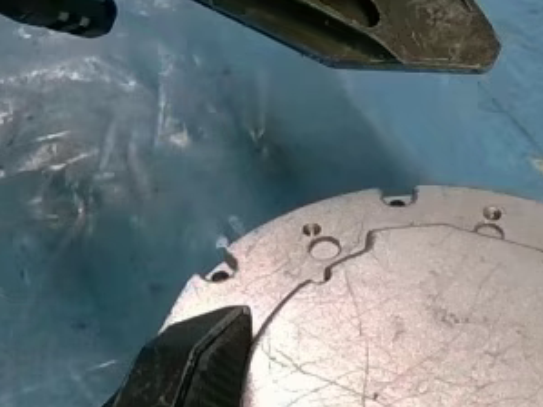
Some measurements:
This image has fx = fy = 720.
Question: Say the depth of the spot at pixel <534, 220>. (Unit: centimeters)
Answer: About 11.7 cm.

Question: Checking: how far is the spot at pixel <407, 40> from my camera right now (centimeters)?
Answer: Around 12.2 cm.

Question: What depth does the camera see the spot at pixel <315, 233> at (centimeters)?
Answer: Approximately 11.7 cm.

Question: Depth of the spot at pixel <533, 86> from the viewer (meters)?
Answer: Somewhere near 0.222 m.

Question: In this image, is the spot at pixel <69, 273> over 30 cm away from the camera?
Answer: no

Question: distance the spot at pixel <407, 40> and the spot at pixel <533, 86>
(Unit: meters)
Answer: Just about 0.117 m.

